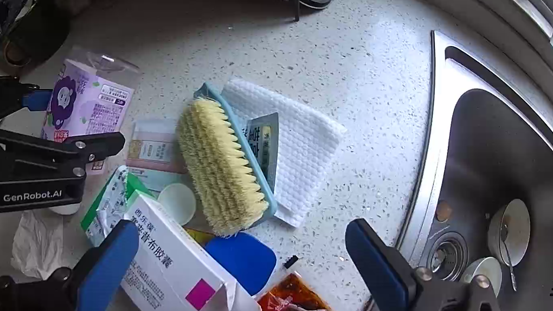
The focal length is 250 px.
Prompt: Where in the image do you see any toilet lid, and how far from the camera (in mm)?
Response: I don't see any toilet lid in this image.

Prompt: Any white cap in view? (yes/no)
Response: Yes

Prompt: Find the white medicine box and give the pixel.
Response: (x=177, y=278)

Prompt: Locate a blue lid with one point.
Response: (x=241, y=258)

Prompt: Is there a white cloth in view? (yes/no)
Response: Yes

